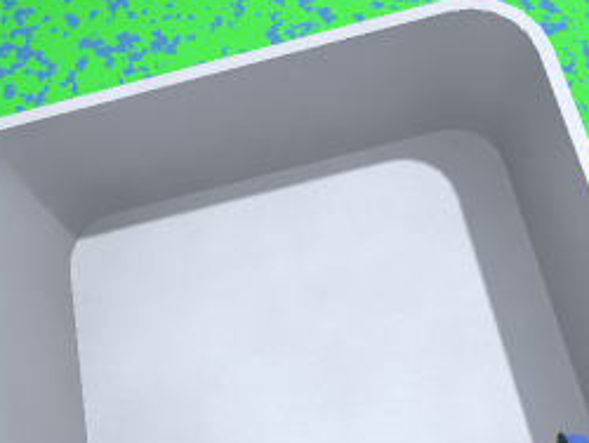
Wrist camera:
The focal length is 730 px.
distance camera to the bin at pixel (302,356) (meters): 0.17
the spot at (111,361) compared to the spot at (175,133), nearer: spot at (175,133)
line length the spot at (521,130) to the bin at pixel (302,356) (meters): 0.07
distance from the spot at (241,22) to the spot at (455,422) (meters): 0.12
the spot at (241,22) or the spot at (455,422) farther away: spot at (241,22)
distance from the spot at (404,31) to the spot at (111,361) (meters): 0.10
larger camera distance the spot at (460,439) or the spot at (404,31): spot at (460,439)
